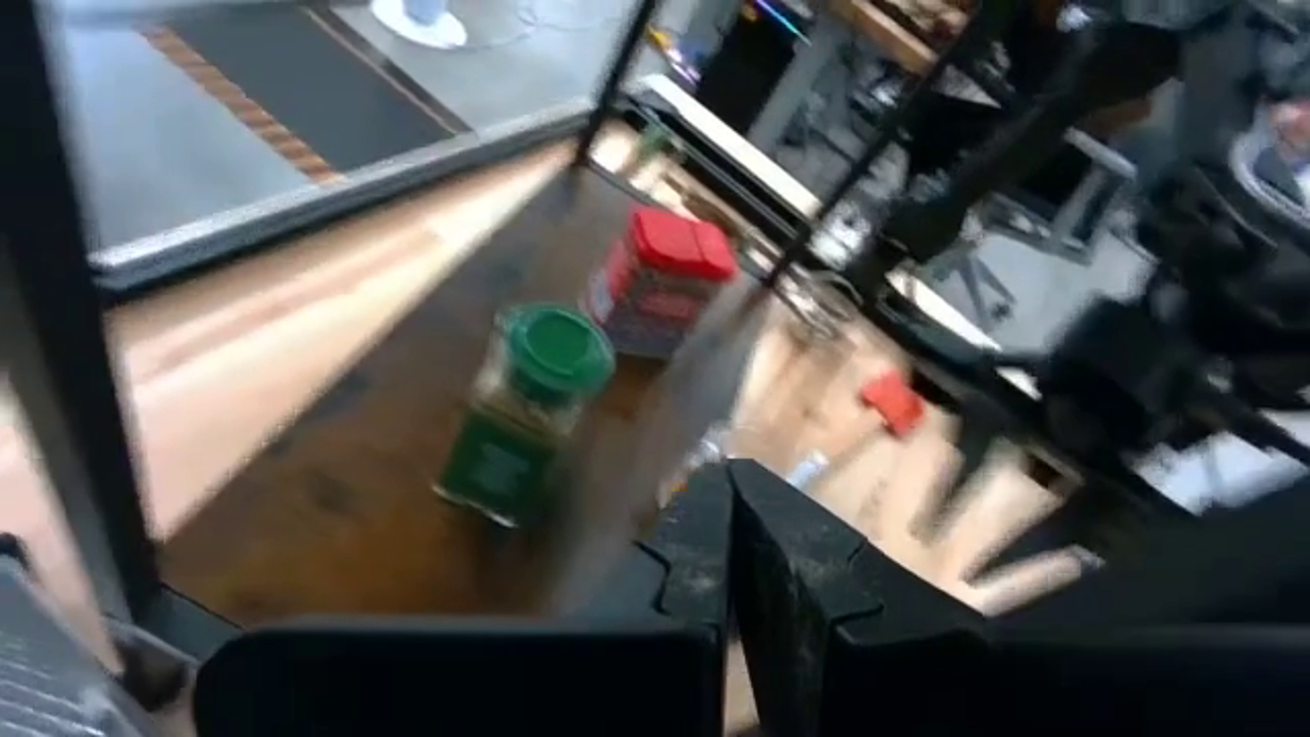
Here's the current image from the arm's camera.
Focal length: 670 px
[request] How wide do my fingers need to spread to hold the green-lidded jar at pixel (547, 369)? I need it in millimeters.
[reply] Looks like 42 millimeters.
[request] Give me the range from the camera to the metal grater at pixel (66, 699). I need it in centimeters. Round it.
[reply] 25 centimeters, roughly.
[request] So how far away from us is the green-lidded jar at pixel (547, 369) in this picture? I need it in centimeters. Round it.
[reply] Somewhere near 25 centimeters.
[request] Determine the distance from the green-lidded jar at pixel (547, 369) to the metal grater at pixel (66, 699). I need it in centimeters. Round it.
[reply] About 22 centimeters, straight-line.
